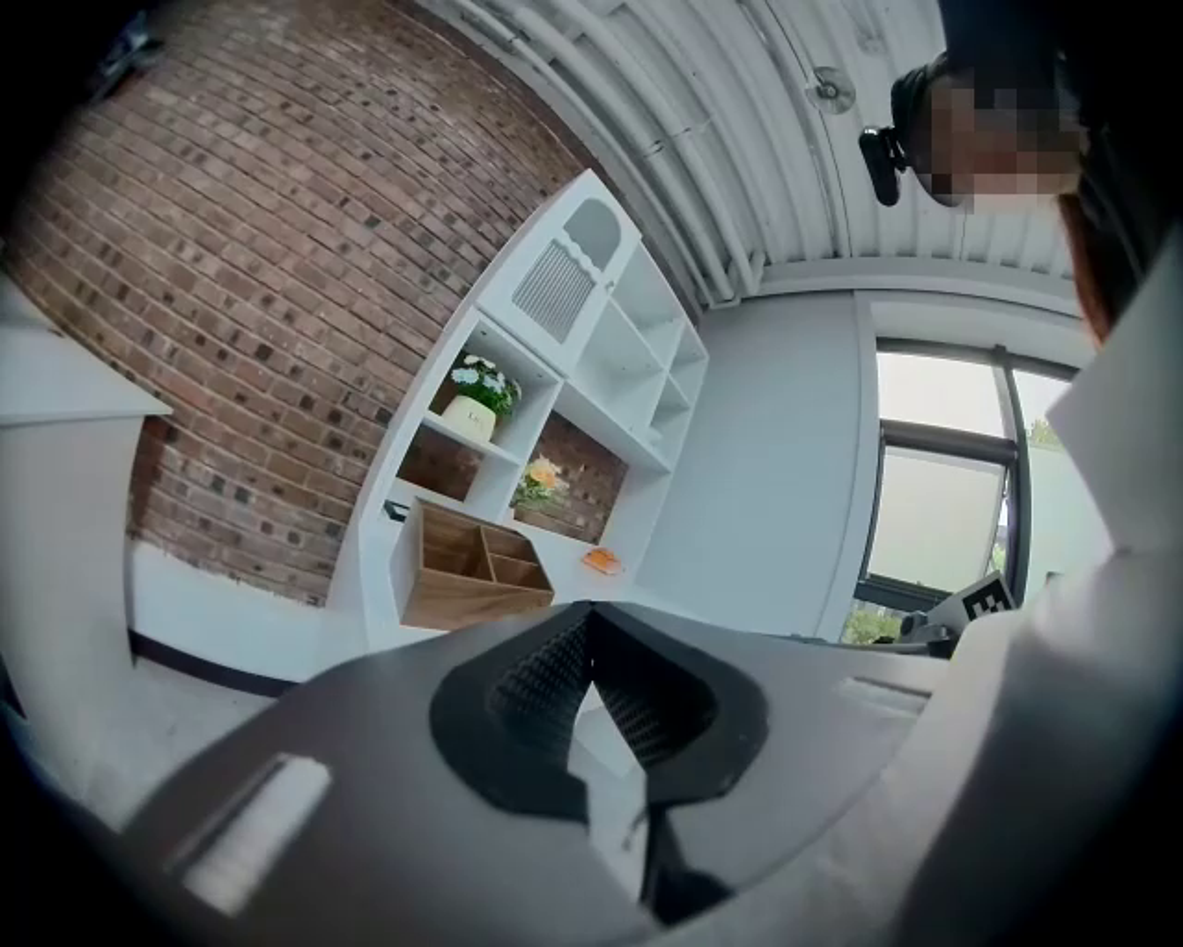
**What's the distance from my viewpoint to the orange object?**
Approx. 1.15 metres.

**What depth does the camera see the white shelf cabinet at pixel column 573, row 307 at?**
Approx. 0.71 metres.

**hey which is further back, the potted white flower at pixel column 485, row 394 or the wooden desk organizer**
The potted white flower.

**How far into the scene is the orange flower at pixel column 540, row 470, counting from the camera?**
Approx. 0.78 metres.

